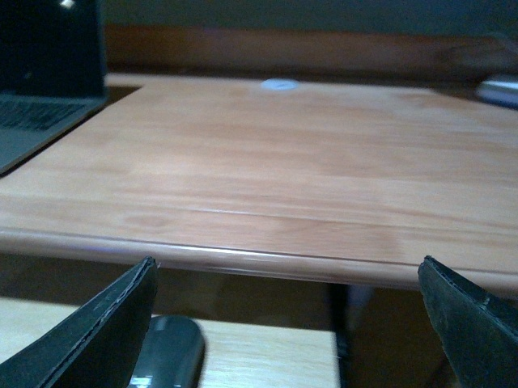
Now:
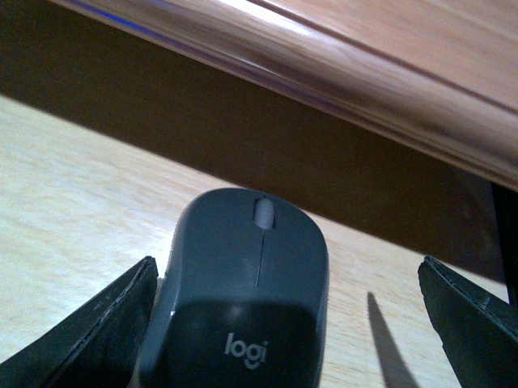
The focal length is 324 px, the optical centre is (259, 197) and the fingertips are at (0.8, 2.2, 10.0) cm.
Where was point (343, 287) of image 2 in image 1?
[224, 357]
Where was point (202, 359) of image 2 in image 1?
out of view
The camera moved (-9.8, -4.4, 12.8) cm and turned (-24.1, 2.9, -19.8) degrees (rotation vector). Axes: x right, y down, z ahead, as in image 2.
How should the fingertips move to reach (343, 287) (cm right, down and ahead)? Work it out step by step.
In image 1: (224, 357)
Lens distortion: small
Corrected for the turn = (224, 357) rotated by (24.1, -2.9, 19.8) degrees = (186, 191)
Parallax in x = 186 - 343 = -157 px
Pixels from centre = 186 - 259 = -73 px
Depth = (focal length * move right - pixels from centre * move ahead) / parallax = (324 * (-9.8) - (-73) * 12.8) / (-157) = (-3175.2 - (-934.4)) / (-157) = -2240.8 / (-157) = 14.3 cm
Right of the camera = (x - centre x) * depth / focal length = (343 - 259) * 14.3 / 324 = 3.7 cm
Down from the camera = (y - centre y) * depth / focal length = (287 - 197) * 14.3 / 324 = 4.0 cm
From the fingertips = (right, down, depth) - fingertips = (3.7, 4.0, 14.3) - (0.8, 2.2, 10.0) = (2.9, 1.8, 4.3) cm
Would the fingertips close on that exact spot? no
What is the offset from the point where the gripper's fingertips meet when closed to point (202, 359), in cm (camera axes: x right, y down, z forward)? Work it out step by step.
In image 1: out of view, so can't triangulate
Depth by eye: about 8.1 cm
Right of the camera = (x - centre x) * depth / focal length = (202 - 259) * 8.1 / 324 = -1.4 cm
Down from the camera = (y - centre y) * depth / focal length = (359 - 197) * 8.1 / 324 = 4.0 cm
From the fingertips = (right, down, depth) - fingertips = (-1.4, 4.0, 8.1) - (0.8, 2.2, 10.0) = (-2.2, 1.8, -1.9) cm
Would the fingertips close on that exact spot? maybe
